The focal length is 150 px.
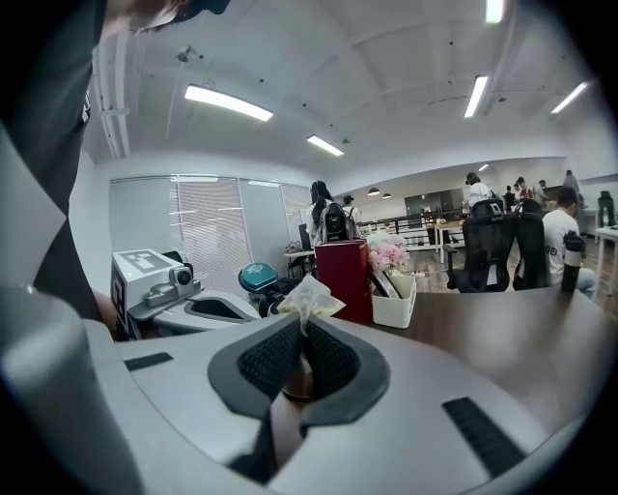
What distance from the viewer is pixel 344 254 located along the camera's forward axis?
0.460 m

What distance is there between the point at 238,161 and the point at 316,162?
257.0cm

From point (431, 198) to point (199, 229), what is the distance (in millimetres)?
6213

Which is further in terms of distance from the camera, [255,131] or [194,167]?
[255,131]

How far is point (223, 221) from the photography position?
7.892 ft

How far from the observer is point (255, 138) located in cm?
288.5

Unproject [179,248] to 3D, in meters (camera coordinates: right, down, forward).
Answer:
(-1.955, 0.076, 1.851)

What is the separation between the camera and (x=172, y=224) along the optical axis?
5.909 feet

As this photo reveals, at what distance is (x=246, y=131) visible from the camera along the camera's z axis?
2.603m

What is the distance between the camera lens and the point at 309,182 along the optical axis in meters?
4.185

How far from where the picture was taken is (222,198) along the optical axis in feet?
7.919

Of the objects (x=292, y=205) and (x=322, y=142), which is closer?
(x=322, y=142)

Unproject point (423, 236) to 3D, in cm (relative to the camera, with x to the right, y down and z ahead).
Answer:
(353.0, -23.1, 366.8)

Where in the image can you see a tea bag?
(309, 297)

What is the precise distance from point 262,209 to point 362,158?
3.396 m

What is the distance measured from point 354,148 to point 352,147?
0.073 meters

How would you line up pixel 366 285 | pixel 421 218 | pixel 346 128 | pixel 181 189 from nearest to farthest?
pixel 366 285, pixel 181 189, pixel 346 128, pixel 421 218

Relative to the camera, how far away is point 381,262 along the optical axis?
0.415 meters
